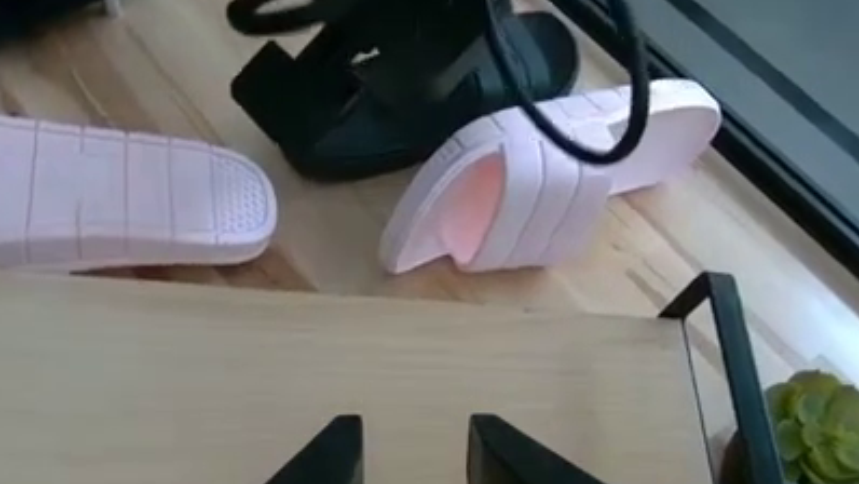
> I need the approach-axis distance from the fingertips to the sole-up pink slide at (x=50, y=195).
287mm
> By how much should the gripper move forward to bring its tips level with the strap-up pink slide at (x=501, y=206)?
295mm
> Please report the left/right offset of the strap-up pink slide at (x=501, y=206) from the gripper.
Right by 70mm
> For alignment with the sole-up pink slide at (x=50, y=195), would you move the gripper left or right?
Left
